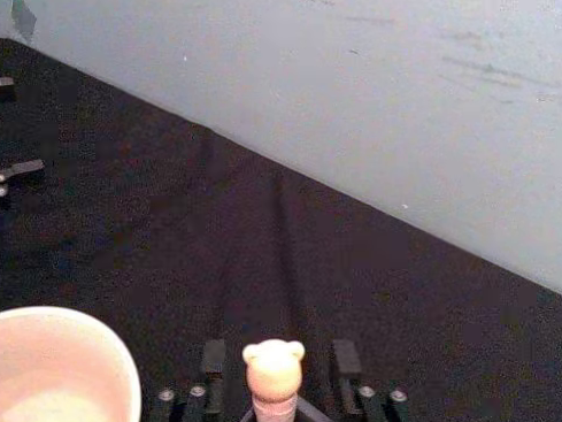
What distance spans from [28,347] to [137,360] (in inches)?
3.04

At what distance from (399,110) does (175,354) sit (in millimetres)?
273

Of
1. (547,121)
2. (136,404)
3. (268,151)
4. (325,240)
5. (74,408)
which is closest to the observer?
(136,404)

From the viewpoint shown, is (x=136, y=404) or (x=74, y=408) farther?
(x=74, y=408)

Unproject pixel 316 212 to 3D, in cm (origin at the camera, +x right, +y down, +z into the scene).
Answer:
(3.4, 0.1, 44.6)

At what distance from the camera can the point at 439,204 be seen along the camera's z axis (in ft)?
1.398

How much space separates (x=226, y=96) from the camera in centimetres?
50.7

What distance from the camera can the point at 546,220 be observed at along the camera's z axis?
1.237 ft

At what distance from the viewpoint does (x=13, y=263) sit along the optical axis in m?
0.371

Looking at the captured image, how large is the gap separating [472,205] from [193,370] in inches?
10.85

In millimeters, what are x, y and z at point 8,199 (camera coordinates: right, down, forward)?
(-177, -7, 284)

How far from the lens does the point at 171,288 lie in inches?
14.38

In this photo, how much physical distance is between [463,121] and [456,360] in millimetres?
187

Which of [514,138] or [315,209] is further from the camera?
[315,209]

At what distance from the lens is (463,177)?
1.309 feet

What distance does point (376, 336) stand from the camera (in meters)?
0.347

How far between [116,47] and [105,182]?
216 millimetres

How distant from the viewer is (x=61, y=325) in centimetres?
25.7

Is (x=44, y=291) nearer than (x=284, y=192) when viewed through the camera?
Yes

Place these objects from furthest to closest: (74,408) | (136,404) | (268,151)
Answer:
1. (268,151)
2. (74,408)
3. (136,404)

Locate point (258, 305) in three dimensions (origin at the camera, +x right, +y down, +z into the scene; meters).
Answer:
(-0.019, 0.075, 0.359)

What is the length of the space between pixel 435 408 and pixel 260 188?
256 mm

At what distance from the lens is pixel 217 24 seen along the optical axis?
0.461 m
